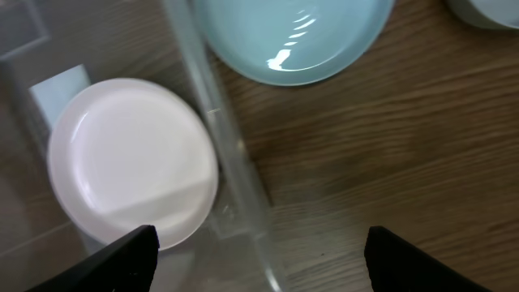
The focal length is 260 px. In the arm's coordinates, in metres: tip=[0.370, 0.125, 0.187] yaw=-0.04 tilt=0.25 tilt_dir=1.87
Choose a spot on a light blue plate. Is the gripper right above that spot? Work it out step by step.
Light blue plate: at (287, 41)
Going straight down, the gripper lands at: (273, 143)
Error right in the picture ~ 0.012 m
Error up in the picture ~ 0.106 m
Picture right, in the arm's axes = (cos(yaw), sin(yaw)) = (cos(-0.04), sin(-0.04)) = (0.999, -0.040)
Picture up, in the arm's axes = (-sin(yaw), cos(yaw)) = (0.040, 0.999)
Move = error right * picture right + error up * picture up = 0.012 * (0.999, -0.040) + 0.106 * (0.040, 0.999) = (0.016, 0.105) m
Goal = tip + move = (0.370, 0.125) + (0.016, 0.105) = (0.386, 0.230) m
Length of the move = sqrt(0.016**2 + 0.105**2) = 0.106 m
Lined up (within 0.02 m)? 0.106 >= 0.02, so no
